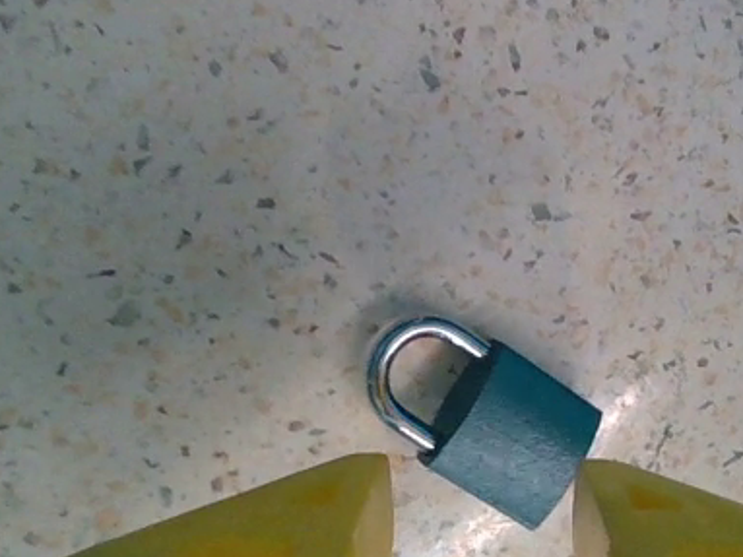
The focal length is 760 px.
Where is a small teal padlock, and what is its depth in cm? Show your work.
Pixel: (513, 433)
Edges: (435, 471), (515, 351)
Size in the image = √((515 − 435)² + (471 − 351)²) = 144 px
Real size ≈ 2.4 cm
Depth = focal length × real size / size in the image = 760 × 2.4 / 144 = 12.7 cm
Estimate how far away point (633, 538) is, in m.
0.070
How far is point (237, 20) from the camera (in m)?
0.120
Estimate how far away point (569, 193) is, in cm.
14.0
